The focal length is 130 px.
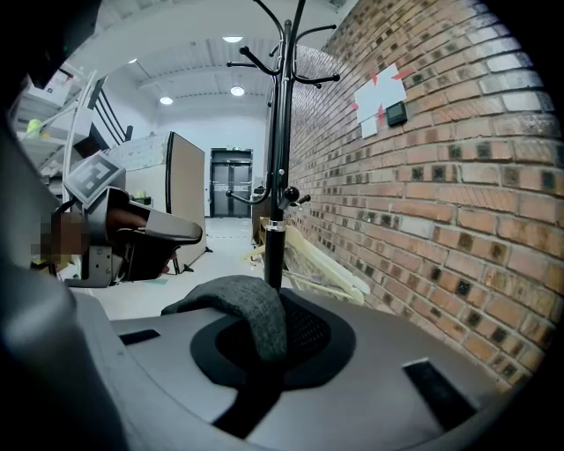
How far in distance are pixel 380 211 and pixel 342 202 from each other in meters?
0.263

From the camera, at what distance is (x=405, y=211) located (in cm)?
36.5

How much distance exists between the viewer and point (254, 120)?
168.20 inches

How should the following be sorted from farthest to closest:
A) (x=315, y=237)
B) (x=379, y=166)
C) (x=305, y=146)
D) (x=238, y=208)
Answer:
(x=238, y=208) → (x=305, y=146) → (x=315, y=237) → (x=379, y=166)

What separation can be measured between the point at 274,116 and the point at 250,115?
5.683m

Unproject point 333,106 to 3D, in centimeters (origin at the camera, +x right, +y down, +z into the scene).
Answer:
(34.7, -80.7, 69.5)

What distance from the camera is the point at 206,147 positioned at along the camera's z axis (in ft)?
13.467

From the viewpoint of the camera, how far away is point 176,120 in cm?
348.1

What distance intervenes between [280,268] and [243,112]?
600.1 cm

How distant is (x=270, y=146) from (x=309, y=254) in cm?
27.9

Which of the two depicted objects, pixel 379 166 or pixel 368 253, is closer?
pixel 379 166

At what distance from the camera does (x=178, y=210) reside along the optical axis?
4.571 feet

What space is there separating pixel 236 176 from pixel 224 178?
473 millimetres

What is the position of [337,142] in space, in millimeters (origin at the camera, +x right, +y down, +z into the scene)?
(345, -514, 718)

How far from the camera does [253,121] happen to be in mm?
4286

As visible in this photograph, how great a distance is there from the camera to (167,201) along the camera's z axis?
1.199 m

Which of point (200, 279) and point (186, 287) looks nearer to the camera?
point (186, 287)

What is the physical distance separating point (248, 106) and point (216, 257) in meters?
5.551

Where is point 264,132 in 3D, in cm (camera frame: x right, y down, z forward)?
(-67.3, -351.9, 447.2)

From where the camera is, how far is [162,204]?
118.0 cm

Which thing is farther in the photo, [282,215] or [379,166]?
[379,166]

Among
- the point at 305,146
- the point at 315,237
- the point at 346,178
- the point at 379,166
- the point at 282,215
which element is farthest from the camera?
the point at 305,146

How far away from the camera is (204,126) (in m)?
3.878
